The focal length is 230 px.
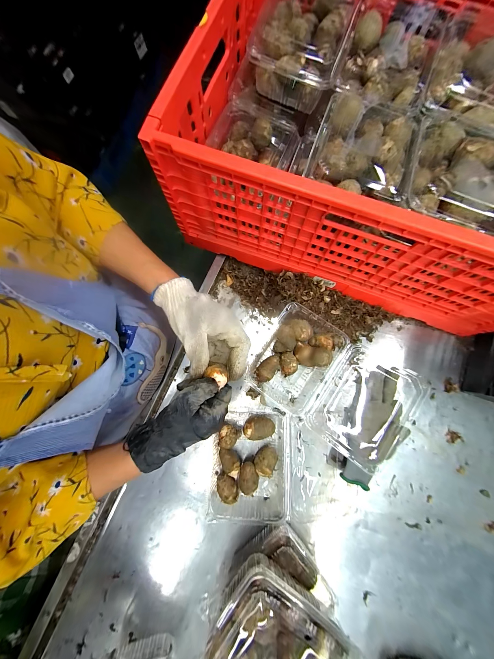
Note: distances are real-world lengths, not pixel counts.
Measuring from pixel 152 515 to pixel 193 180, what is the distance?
22.17 inches

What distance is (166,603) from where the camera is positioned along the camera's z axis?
1.277 ft

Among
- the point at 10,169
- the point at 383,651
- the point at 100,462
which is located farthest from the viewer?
the point at 383,651

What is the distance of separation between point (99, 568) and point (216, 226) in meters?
0.639

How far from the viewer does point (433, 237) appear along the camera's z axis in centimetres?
24.8

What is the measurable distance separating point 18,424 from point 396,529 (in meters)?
0.570

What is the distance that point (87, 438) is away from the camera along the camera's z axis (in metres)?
0.260

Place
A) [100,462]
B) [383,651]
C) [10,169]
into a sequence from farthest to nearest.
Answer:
[383,651] > [100,462] > [10,169]

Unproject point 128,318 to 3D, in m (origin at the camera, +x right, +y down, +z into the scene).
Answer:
(-0.184, -0.017, 0.349)

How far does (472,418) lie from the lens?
422 millimetres

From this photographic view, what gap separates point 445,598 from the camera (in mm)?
379

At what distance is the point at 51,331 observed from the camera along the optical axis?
0.665 ft

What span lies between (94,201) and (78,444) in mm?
292

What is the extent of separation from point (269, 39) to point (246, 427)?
1.927 ft

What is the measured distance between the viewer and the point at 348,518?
397mm

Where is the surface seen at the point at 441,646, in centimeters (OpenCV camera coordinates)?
(31.8, 51.7, 36.8)

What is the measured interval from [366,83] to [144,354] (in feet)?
1.638

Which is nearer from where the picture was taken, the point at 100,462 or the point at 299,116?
the point at 100,462

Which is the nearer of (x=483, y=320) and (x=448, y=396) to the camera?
(x=483, y=320)

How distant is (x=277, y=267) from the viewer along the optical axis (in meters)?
0.437

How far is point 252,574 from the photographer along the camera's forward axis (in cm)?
28.3

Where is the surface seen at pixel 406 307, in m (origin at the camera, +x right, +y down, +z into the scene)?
(0.303, -0.041, 0.427)

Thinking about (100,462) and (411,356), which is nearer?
(100,462)
